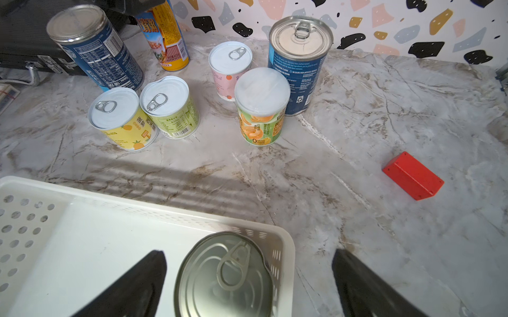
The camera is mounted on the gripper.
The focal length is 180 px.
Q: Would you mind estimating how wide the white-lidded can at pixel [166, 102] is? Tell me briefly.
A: For the white-lidded can at pixel [166, 102], the width is 6.5 cm.
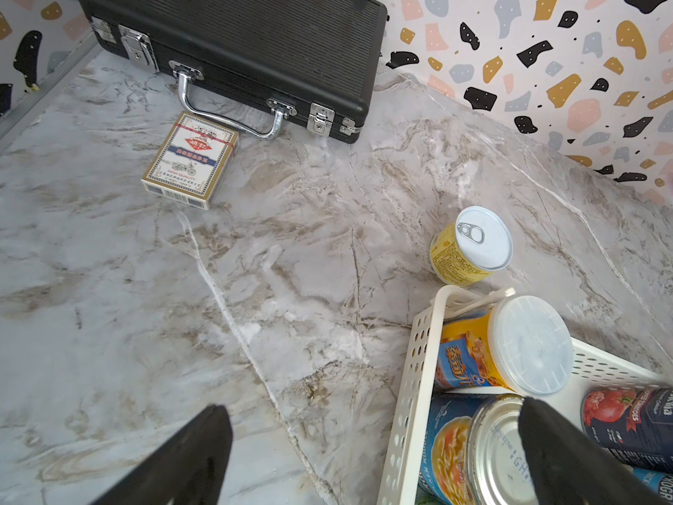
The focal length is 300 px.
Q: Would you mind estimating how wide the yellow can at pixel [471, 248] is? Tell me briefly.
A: For the yellow can at pixel [471, 248], the width is 9.4 cm.
